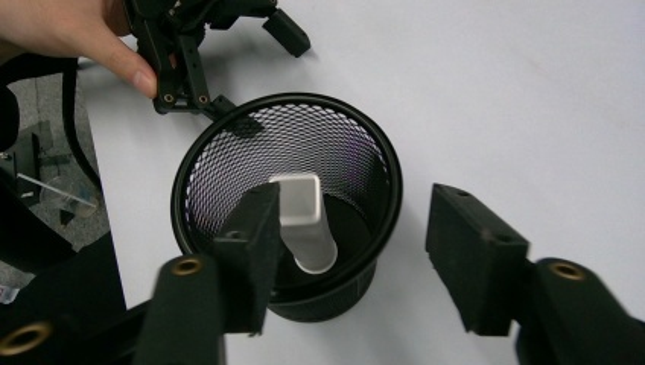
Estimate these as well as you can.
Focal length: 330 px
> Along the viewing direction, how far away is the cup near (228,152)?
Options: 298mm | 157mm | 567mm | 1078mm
157mm
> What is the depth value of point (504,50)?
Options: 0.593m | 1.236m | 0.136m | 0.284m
0.284m
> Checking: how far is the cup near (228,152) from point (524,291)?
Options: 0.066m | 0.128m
0.128m
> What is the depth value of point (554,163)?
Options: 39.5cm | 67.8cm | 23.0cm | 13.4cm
23.0cm
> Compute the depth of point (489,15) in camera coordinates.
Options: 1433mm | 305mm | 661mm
305mm
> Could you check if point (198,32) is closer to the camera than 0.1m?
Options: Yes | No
No
